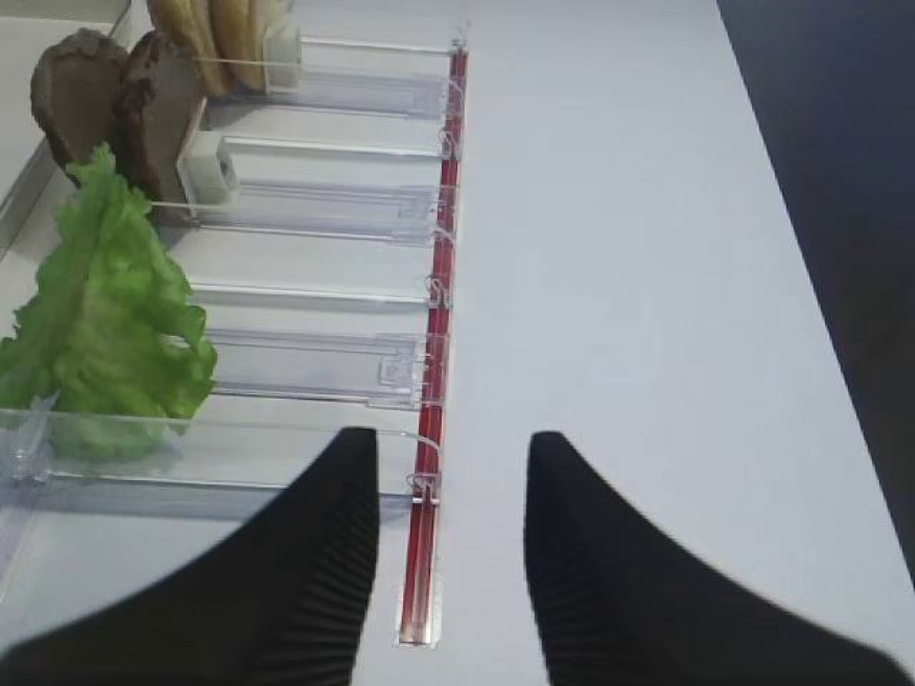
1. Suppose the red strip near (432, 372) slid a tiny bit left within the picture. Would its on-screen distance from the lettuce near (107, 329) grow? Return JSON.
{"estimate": "no"}
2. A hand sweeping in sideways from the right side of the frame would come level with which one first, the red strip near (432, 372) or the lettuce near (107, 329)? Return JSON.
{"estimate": "the red strip"}
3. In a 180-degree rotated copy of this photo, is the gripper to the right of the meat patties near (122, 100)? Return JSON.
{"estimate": "no"}
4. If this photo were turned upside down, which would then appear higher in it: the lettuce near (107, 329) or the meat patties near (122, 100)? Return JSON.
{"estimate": "the lettuce"}
